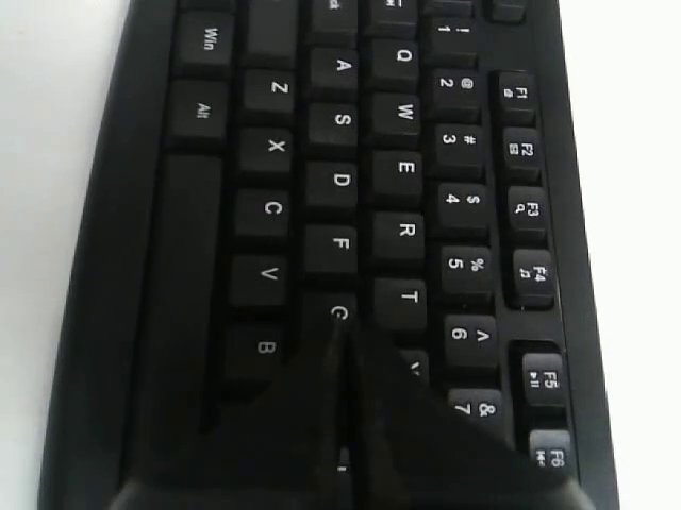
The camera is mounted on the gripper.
Operator: How far into the scene is the surface at (49, 478), counting from the camera?
A) 8.0 cm B) 12.8 cm
Robot: B
Operator: Quick one: depth of the keyboard at pixel (403, 169)?
A) 23.4 cm B) 35.9 cm C) 15.3 cm D) 54.9 cm
Robot: C
Operator: What depth does the camera see the surface at (381, 281) at?
A) 14.3 cm B) 7.2 cm
Robot: A
Operator: At what distance from the camera does the surface at (48, 290) appear?
A) 26.8 cm B) 15.2 cm
Robot: B
Operator: What's the range from the camera to the surface at (226, 396)?
A) 13.2 cm B) 23.3 cm
Robot: A
Operator: How far away does the surface at (160, 116) sit from the point where this was shot?
A) 15.4 cm B) 26.3 cm C) 9.0 cm
Robot: A
Operator: For this image, determine the depth of the surface at (413, 153).
A) 30.1 cm B) 15.5 cm C) 4.1 cm D) 7.9 cm
Robot: B
